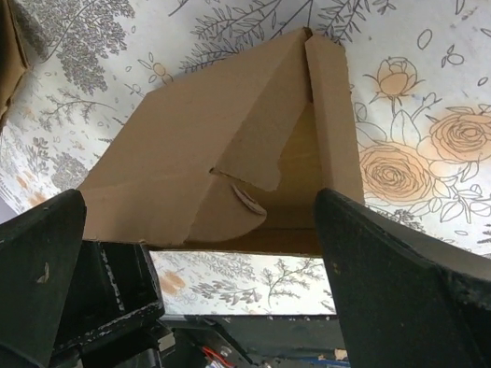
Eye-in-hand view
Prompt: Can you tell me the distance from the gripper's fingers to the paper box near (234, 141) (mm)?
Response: 28

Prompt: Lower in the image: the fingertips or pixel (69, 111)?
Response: the fingertips

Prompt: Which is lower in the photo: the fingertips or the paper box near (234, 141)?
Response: the fingertips

